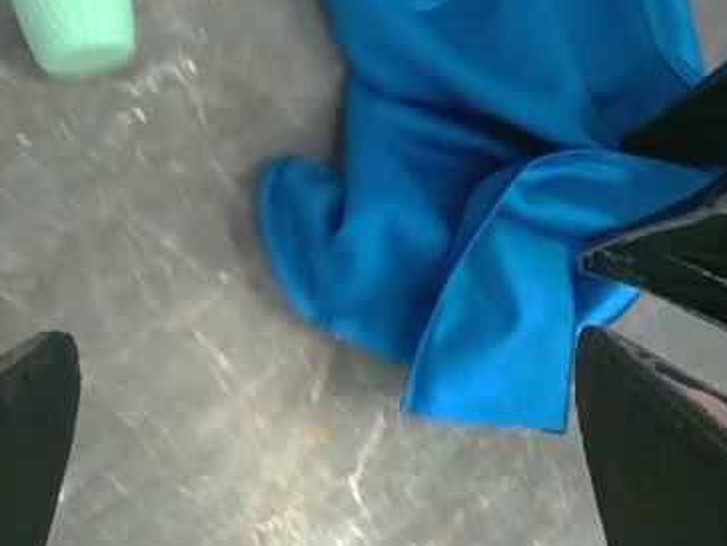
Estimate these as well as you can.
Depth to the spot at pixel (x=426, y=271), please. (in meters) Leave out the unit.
0.359

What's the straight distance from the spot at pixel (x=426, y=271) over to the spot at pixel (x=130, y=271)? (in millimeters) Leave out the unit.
120

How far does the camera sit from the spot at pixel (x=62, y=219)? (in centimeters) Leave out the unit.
33.3

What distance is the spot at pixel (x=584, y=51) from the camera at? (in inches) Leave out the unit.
15.6

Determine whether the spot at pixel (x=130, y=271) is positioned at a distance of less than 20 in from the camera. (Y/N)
Y

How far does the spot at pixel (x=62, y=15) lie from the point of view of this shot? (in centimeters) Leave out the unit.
30.0

